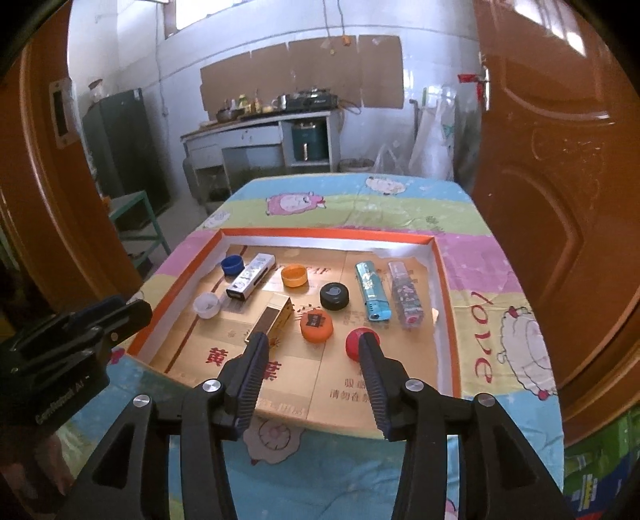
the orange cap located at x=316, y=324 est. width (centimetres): 2.9
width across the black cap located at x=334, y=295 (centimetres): 2.9
